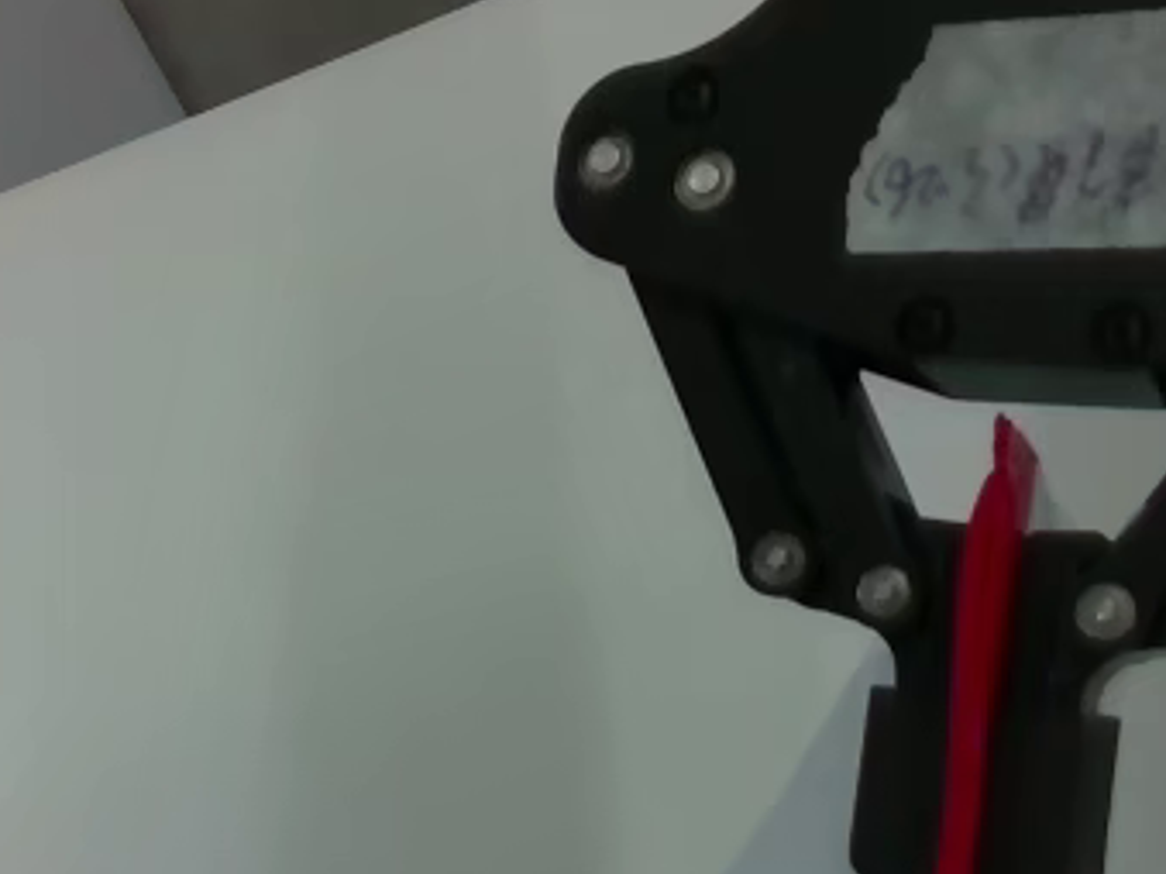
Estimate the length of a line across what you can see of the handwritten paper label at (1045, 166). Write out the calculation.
Physical size ≈ 1.3 cm
Edges: (1043, 21), (1047, 248)
Size in pixels = √((1047 − 1043)² + (248 − 21)²) = 227 px
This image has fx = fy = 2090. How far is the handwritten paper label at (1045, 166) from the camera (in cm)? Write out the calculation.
Depth = focal length × physical size / size in pixels = 2090 × 1.3 / 227 = 12.0 cm
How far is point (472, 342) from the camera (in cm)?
52.6
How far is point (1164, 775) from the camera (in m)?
0.373
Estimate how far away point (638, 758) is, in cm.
43.2
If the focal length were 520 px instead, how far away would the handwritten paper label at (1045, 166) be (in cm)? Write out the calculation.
Depth = focal length × physical size / size in pixels = 520 × 1.3 / 227 = 3.0 cm
